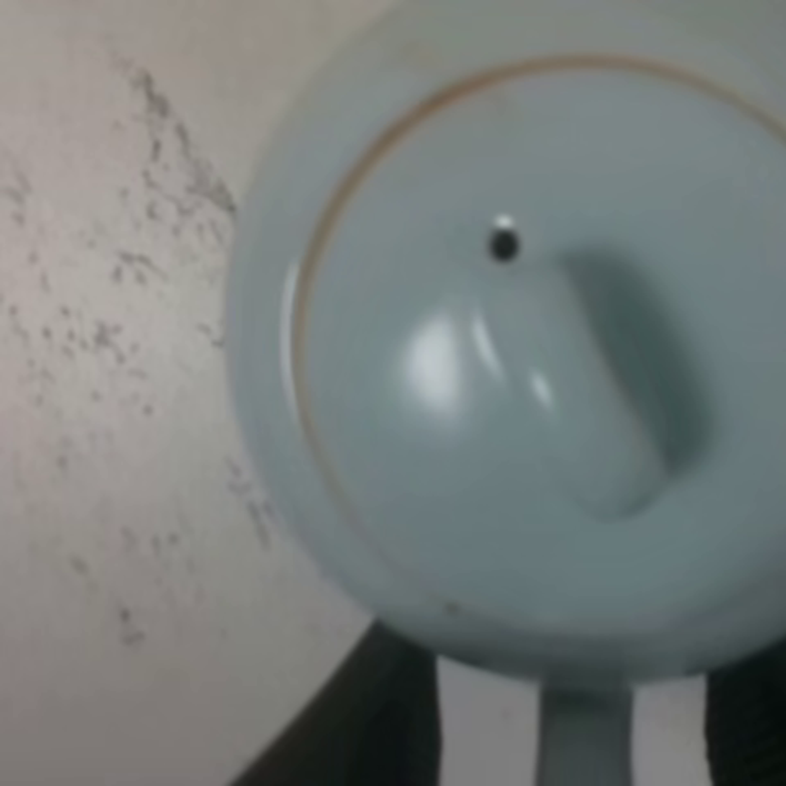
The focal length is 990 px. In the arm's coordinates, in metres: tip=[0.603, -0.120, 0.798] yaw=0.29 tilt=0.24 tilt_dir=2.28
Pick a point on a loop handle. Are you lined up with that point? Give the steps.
Loop handle: pixel (587, 745)
Where the gripper would land: (548, 644)
Error right in the picture ~ 0.005 m
Error up in the picture ~ -0.002 m
Picture right, in the arm's axes = (cos(yaw), sin(yaw)) = (cos(0.29), sin(0.29)) = (0.958, 0.286)
Picture up, in the arm's axes = (-sin(yaw), cos(yaw)) = (-0.286, 0.958)
Move = error right * picture right + error up * picture up = 0.005 * (0.958, 0.286) + (-0.002) * (-0.286, 0.958) = (0.005, 0.000) m
Goal = tip + move = (0.603, -0.120) + (0.005, 0.000) = (0.608, -0.120) m
Length of the move = sqrt(0.005**2 + 0.000**2) = 0.005 m
Lined up (within 0.02 m)? 0.005 < 0.02, so yes
